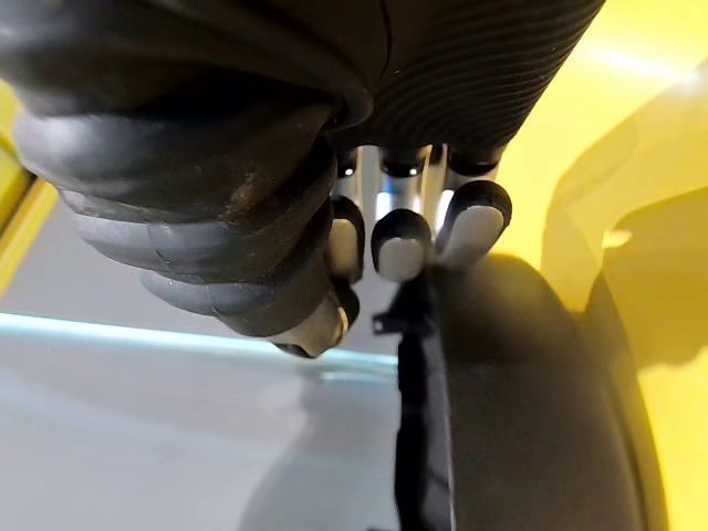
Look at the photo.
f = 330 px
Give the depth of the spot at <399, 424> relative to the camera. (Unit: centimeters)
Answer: 16.2 cm
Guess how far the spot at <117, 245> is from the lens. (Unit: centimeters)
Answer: 6.6 cm
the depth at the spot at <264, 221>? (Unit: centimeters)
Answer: 6.1 cm
